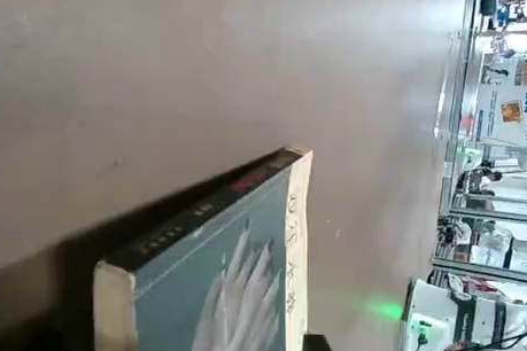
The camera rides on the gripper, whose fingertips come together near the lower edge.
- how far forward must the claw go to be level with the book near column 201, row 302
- 0.011 metres or so.
